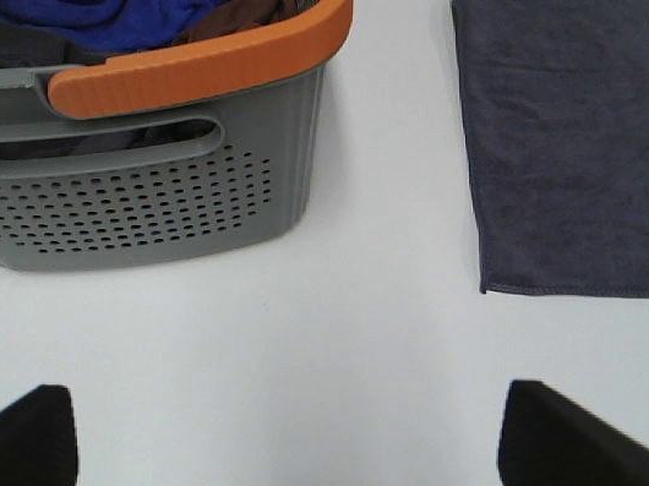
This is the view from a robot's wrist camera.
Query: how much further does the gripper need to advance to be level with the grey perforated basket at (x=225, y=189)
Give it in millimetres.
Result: 246 mm
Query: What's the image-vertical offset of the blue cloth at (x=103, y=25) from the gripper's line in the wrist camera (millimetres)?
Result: Up 80 mm
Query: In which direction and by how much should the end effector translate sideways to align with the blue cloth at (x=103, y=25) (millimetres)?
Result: Left 137 mm
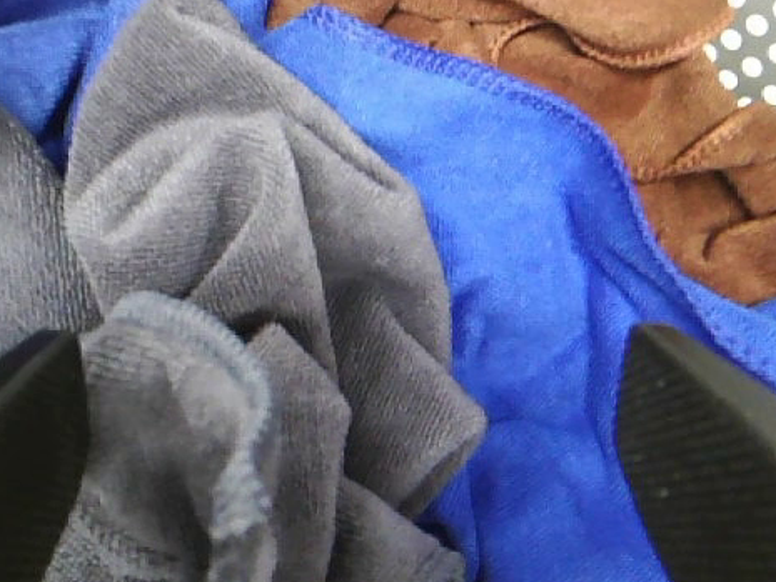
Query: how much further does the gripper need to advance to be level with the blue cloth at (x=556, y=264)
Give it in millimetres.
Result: 109 mm
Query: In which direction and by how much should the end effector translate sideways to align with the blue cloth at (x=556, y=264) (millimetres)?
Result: Right 61 mm
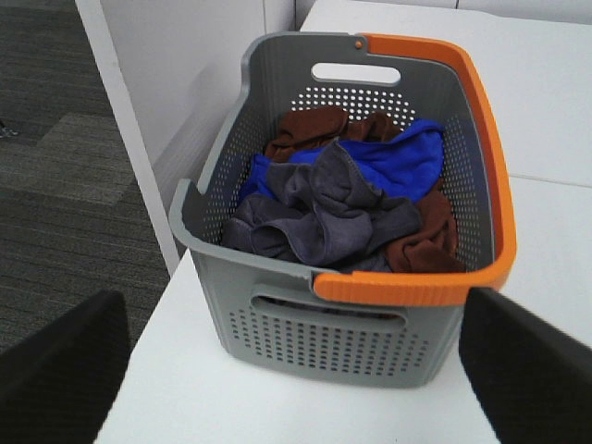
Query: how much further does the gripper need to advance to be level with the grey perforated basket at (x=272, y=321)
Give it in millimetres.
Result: 222 mm
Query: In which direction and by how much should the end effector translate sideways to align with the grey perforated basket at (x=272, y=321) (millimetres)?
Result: Left 15 mm
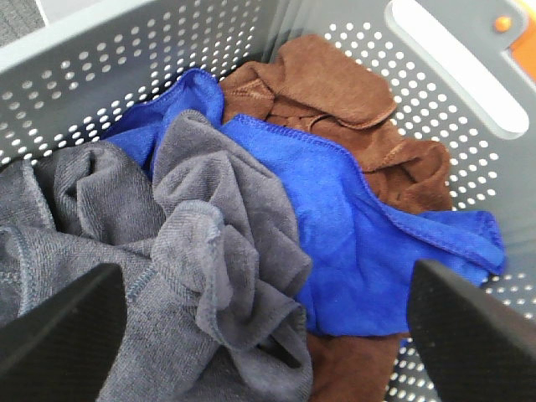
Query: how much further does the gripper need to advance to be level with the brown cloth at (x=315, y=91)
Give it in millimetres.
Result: 210 mm
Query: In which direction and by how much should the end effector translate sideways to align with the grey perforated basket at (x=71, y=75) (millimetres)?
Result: Left 100 mm
